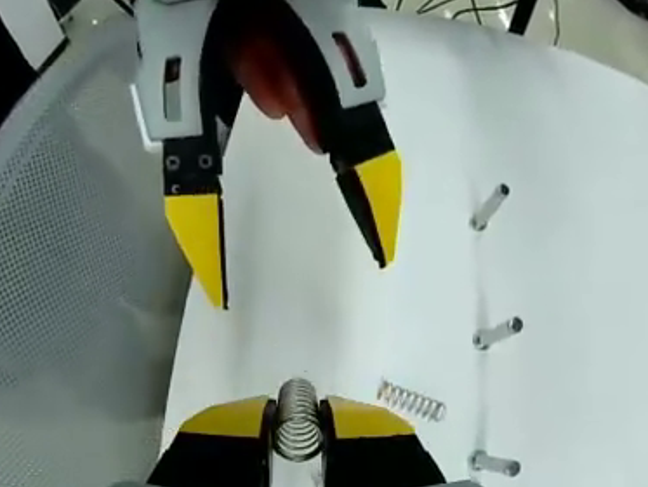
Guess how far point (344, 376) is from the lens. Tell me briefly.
Seen from the camera, point (344, 376) lies at a depth of 26.1 centimeters.
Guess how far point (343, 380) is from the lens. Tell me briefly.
Seen from the camera, point (343, 380) lies at a depth of 26.0 centimeters.
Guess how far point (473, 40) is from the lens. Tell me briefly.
Seen from the camera, point (473, 40) lies at a depth of 45.6 centimeters.
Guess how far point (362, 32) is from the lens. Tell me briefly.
Seen from the camera, point (362, 32) lies at a depth of 13.5 centimeters.
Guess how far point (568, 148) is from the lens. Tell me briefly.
Seen from the camera, point (568, 148) lies at a depth of 37.1 centimeters.
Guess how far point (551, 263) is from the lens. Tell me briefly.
Seen from the camera, point (551, 263) lies at a depth of 30.4 centimeters.
